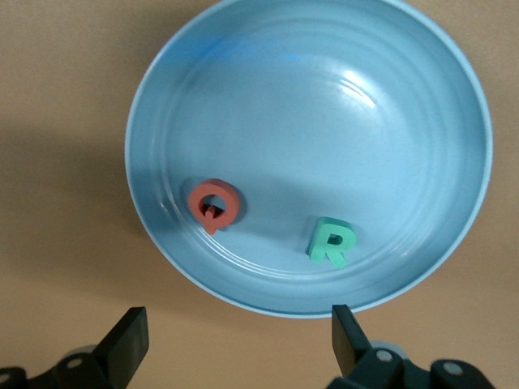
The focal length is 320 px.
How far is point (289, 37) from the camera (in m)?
0.159
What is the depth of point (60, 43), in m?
0.177
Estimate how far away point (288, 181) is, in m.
0.197
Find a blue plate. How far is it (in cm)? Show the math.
Position in the image: (341, 109)
Opposite edges: (126, 158), (491, 158)
Apparent span = 491 − 126 = 365 px
Physical span ≈ 19.2 cm
Distance from the camera = focal length × physical span / apparent span = 320 × 19.2 / 365 = 16.8 cm
